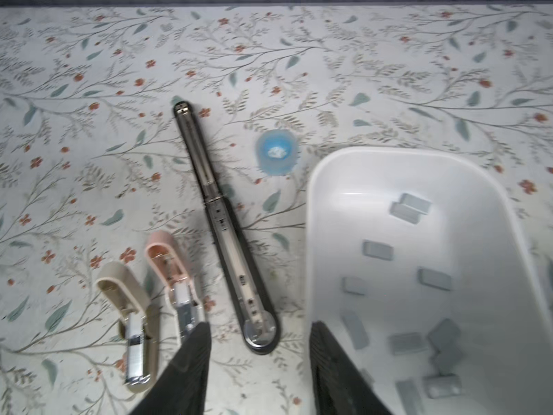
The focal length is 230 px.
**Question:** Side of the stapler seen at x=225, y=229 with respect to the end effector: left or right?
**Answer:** left

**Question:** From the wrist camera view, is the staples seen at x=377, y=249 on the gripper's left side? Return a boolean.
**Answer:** false

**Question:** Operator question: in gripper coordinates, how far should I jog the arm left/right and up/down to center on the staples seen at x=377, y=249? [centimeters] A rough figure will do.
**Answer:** right by 12 cm / down by 6 cm

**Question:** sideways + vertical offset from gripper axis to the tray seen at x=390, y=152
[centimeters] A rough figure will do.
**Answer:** right by 12 cm / up by 3 cm

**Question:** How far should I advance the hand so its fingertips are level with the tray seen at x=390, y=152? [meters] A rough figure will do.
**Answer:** 0.15 m

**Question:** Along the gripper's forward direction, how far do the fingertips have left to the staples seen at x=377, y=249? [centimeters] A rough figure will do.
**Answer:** 13 cm

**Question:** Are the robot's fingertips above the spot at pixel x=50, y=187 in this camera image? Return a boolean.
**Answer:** false

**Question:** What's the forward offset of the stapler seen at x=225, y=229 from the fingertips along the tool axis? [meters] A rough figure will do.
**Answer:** 0.14 m

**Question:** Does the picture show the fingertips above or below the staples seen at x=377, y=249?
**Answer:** below

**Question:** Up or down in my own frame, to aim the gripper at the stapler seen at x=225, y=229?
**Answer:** down

